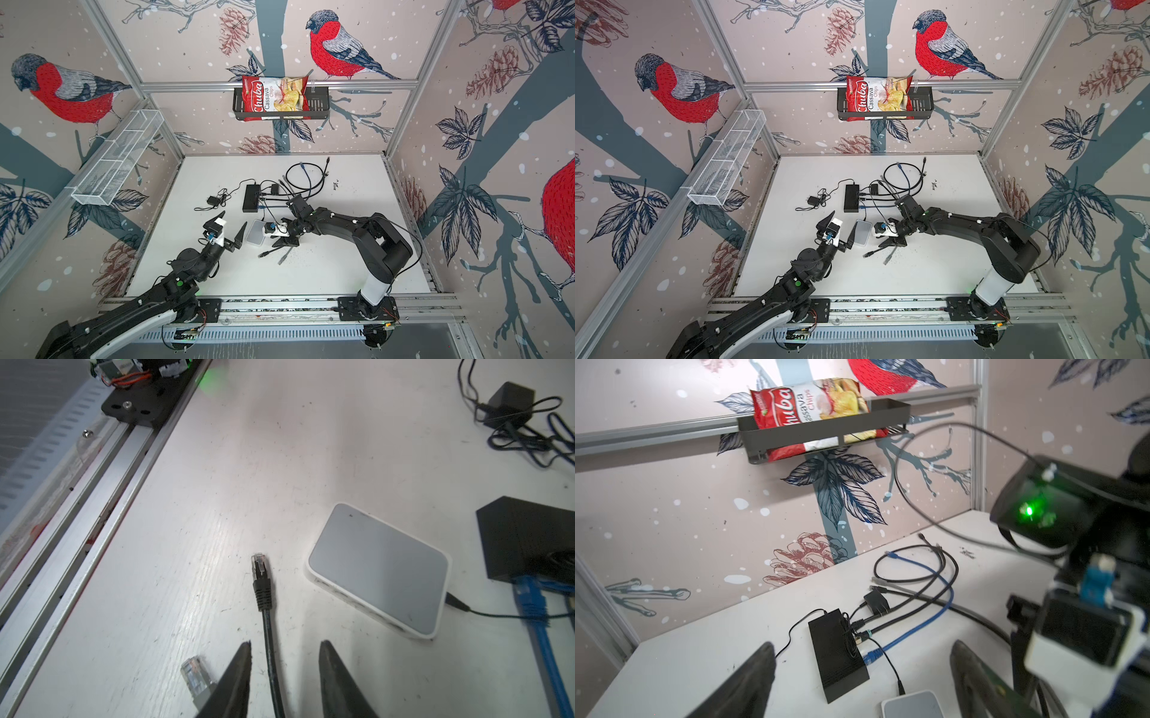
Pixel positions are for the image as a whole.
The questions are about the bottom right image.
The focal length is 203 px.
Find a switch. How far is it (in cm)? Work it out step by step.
Pixel: (912, 703)
Edges: (880, 703), (939, 703)
Size in pixels = 939 - 880 = 59 px
Real size: about 7.0 cm
Distance = focal length * real size / size in pixels = 203 * 7.0 / 59 = 24.1 cm
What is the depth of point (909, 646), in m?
0.344
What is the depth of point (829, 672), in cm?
29.8
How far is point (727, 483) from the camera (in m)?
0.528
